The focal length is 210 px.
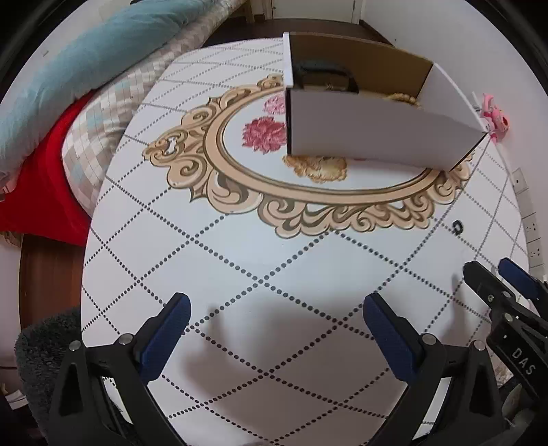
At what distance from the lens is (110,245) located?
15.7 centimetres

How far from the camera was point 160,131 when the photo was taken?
0.637 feet

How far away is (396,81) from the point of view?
170mm

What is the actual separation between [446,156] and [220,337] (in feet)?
0.809

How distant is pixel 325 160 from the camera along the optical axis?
0.167 meters

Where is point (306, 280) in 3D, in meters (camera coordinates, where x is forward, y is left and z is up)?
(0.141, -0.021, -0.033)

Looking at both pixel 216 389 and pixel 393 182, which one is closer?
pixel 216 389

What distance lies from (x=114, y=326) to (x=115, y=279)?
0.146ft

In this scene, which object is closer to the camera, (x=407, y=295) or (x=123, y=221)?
(x=407, y=295)

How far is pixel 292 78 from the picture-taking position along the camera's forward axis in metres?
0.106

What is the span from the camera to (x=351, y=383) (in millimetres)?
116

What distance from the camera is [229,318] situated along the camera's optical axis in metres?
0.136

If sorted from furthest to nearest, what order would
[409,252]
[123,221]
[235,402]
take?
[123,221] → [409,252] → [235,402]

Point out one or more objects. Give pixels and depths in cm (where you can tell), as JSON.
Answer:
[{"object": "white table", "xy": [240, 261], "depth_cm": 14.7}, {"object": "white cardboard box", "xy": [377, 130], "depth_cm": 13.0}, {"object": "blue blanket", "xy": [85, 62]}]

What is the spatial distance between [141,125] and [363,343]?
0.328 m

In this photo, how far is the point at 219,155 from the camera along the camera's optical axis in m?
0.176

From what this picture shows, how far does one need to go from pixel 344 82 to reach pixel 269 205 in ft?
0.587

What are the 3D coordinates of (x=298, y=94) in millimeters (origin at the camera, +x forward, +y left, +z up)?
(107, -14, 84)
